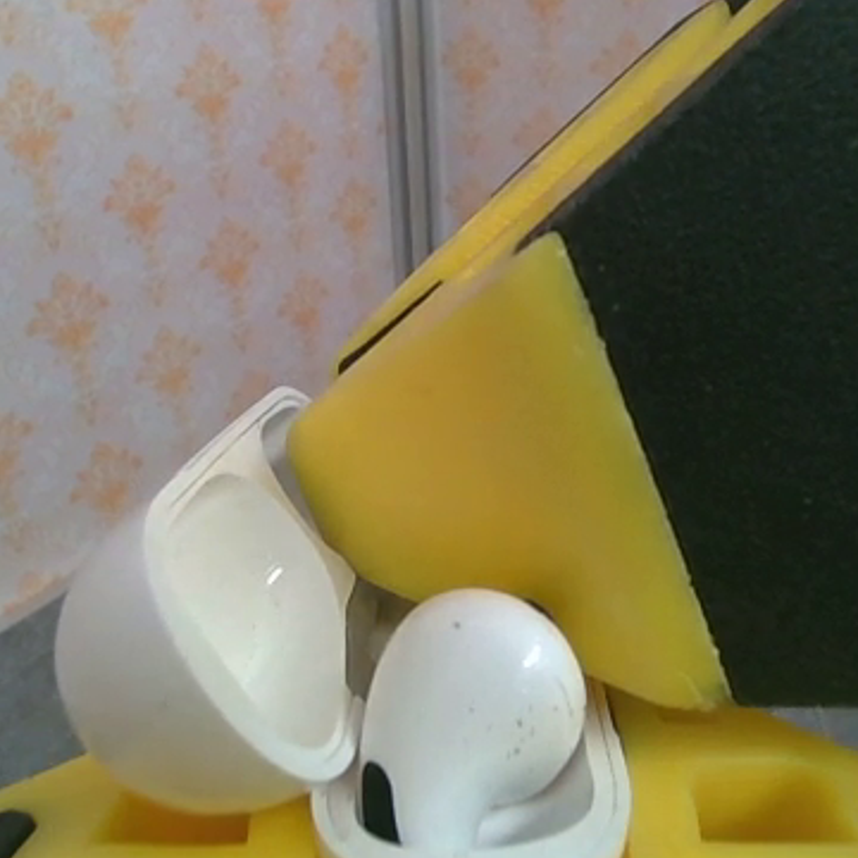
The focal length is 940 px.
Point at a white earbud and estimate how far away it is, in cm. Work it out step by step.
Location: (475, 699)
Endpoints: (428, 852), (513, 597)
Size in the image = sqrt((513 - 428)**2 + (852 - 597)**2) = 269 px
Real size ~ 1.8 cm
Depth = focal length * real size / size in the image = 940 * 1.8 / 269 = 6.3 cm
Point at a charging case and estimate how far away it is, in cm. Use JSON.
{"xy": [215, 639], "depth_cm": 6.4}
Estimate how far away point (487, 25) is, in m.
0.766
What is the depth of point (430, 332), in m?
0.066
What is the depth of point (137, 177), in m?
0.627
